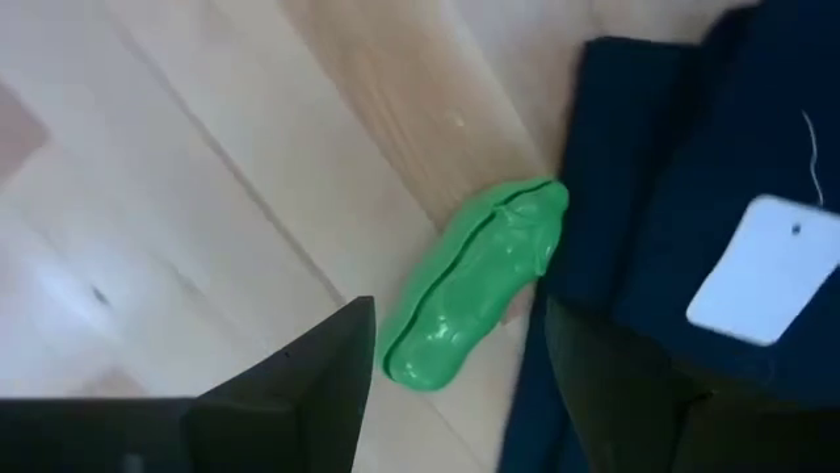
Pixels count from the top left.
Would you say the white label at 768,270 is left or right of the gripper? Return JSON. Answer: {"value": "right"}
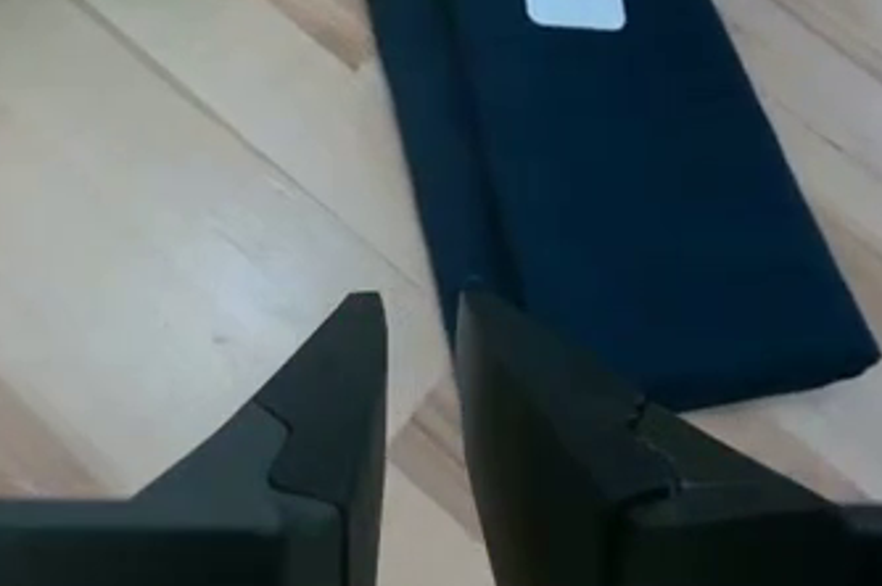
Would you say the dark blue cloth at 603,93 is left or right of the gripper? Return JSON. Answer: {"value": "right"}
